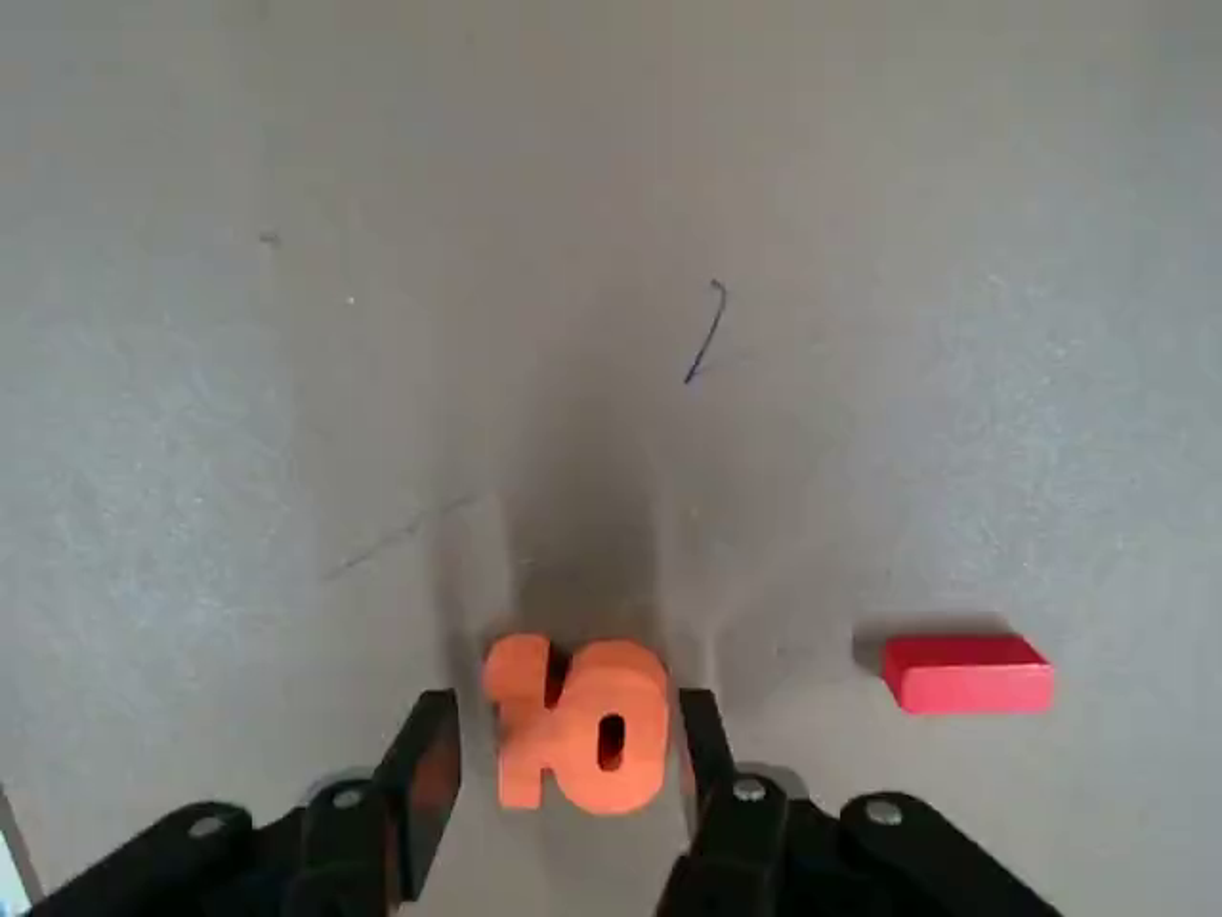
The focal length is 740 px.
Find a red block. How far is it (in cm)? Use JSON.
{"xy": [944, 673], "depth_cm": 15.5}
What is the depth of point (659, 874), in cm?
18.3
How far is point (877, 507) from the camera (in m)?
0.156
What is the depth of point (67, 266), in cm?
14.3
